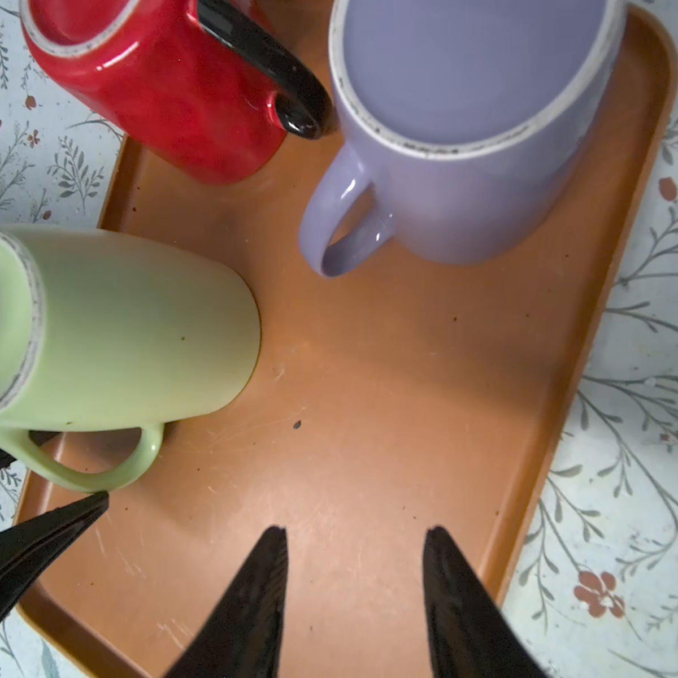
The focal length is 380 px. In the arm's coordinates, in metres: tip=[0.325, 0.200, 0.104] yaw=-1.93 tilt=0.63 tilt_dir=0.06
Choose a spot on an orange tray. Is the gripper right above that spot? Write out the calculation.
Orange tray: at (389, 429)
Spot straight below the gripper: (407, 464)
Offset right in the picture ≈ -0.009 m
Offset up in the picture ≈ 0.015 m
Picture right, in the arm's axes = (cos(yaw), sin(yaw)) = (cos(-1.93), sin(-1.93)) = (-0.352, -0.936)
Picture up, in the arm's axes = (-sin(yaw), cos(yaw)) = (0.936, -0.352)
Move = offset right × picture right + offset up × picture up = -0.009 × (-0.352, -0.936) + 0.015 × (0.936, -0.352) = (0.017, 0.003) m
Goal = tip + move = (0.325, 0.200) + (0.017, 0.003) = (0.342, 0.203) m
Length of the move = √(0.017² + 0.003²) = 0.017 m
Lined up (within 0.02 m)? 0.017 < 0.02, so yes
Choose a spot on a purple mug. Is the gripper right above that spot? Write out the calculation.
Purple mug: at (468, 83)
Spot straight below the gripper: (407, 464)
Offset right in the picture ≈ 0.031 m
Offset up in the picture ≈ 0.110 m
Picture right, in the arm's axes = (cos(yaw), sin(yaw)) = (cos(-1.93), sin(-1.93)) = (-0.352, -0.936)
Picture up, in the arm's axes = (-sin(yaw), cos(yaw)) = (0.936, -0.352)
Move = offset right × picture right + offset up × picture up = 0.031 × (-0.352, -0.936) + 0.110 × (0.936, -0.352) = (0.092, -0.068) m
Goal = tip + move = (0.325, 0.200) + (0.092, -0.068) = (0.417, 0.132) m
Length of the move = √(0.092² + (-0.068)²) = 0.114 m
Lined up (within 0.02 m)? 0.114 ≥ 0.02, so no
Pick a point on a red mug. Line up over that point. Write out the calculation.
Red mug: at (181, 69)
Spot straight below the gripper: (407, 464)
Offset right in the picture ≈ -0.074 m
Offset up in the picture ≈ 0.152 m
Picture right, in the arm's axes = (cos(yaw), sin(yaw)) = (cos(-1.93), sin(-1.93)) = (-0.352, -0.936)
Picture up, in the arm's axes = (-sin(yaw), cos(yaw)) = (0.936, -0.352)
Move = offset right × picture right + offset up × picture up = -0.074 × (-0.352, -0.936) + 0.152 × (0.936, -0.352) = (0.168, 0.016) m
Goal = tip + move = (0.325, 0.200) + (0.168, 0.016) = (0.493, 0.216) m
Length of the move = √(0.168² + 0.016²) = 0.169 m
Already lined up (within 0.02 m)? 0.169 ≥ 0.02, so no
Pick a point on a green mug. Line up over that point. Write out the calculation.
Green mug: at (83, 330)
Spot straight below the gripper: (407, 464)
Offset right in the picture ≈ -0.091 m
Offset up in the picture ≈ 0.055 m
Picture right, in the arm's axes = (cos(yaw), sin(yaw)) = (cos(-1.93), sin(-1.93)) = (-0.352, -0.936)
Picture up, in the arm's axes = (-sin(yaw), cos(yaw)) = (0.936, -0.352)
Move = offset right × picture right + offset up × picture up = -0.091 × (-0.352, -0.936) + 0.055 × (0.936, -0.352) = (0.084, 0.066) m
Goal = tip + move = (0.325, 0.200) + (0.084, 0.066) = (0.409, 0.266) m
Length of the move = √(0.084² + 0.066²) = 0.107 m
Already lined up (within 0.02 m)? 0.107 ≥ 0.02, so no
